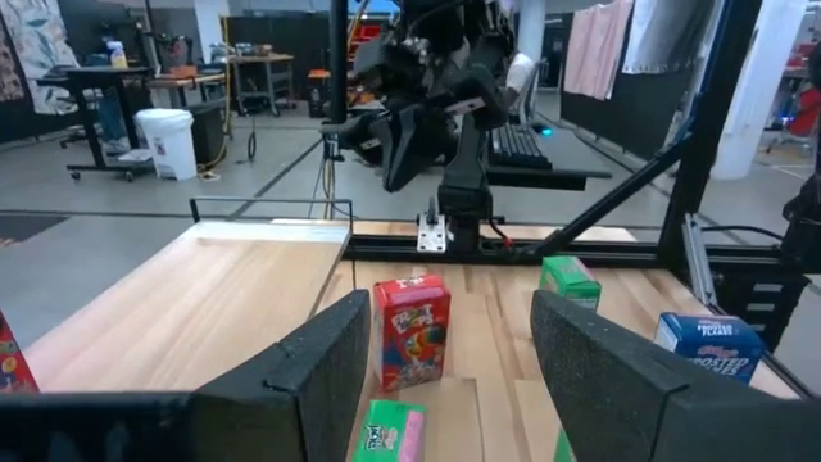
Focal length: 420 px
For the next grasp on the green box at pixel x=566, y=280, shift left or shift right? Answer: right
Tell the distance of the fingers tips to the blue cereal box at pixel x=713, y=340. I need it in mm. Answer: 368
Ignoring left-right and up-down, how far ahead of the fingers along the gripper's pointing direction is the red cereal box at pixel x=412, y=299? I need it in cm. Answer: 27.2
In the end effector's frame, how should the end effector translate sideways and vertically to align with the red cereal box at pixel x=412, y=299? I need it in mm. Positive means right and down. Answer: [-13, 147]
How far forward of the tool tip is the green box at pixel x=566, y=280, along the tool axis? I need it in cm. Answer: 31.3
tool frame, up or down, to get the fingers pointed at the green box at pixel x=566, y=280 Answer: down
